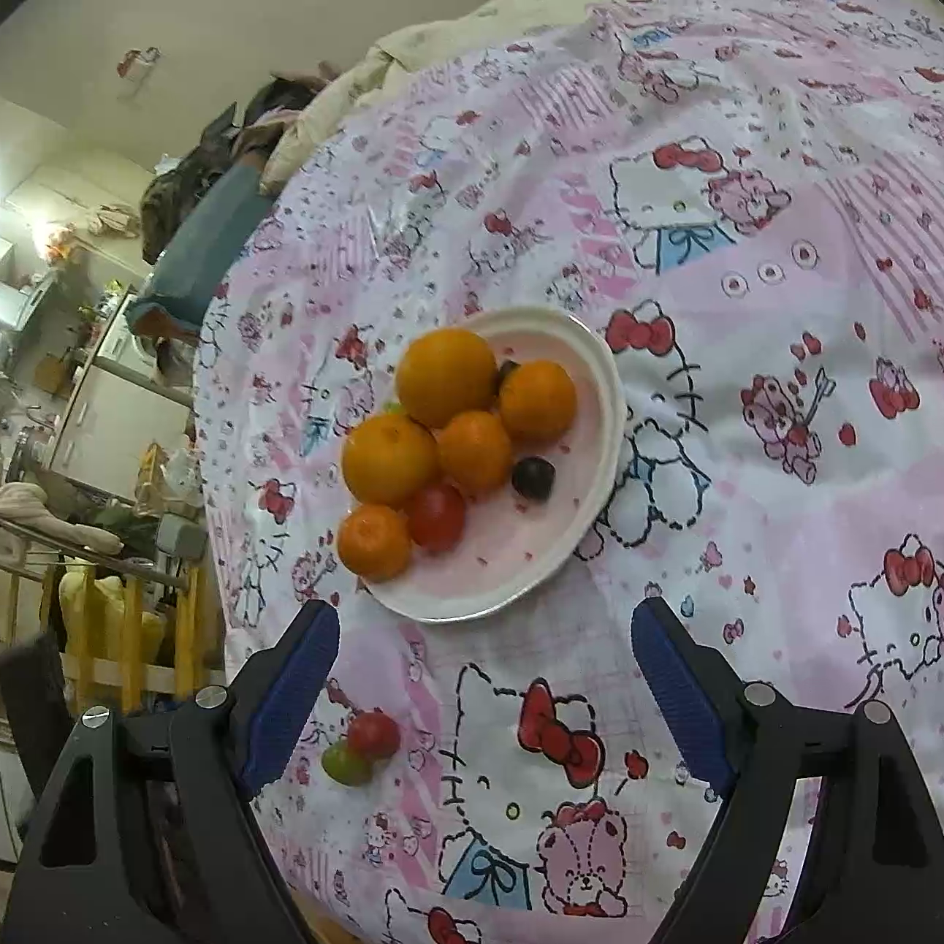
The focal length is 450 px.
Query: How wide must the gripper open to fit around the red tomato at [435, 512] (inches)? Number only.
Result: 1.3
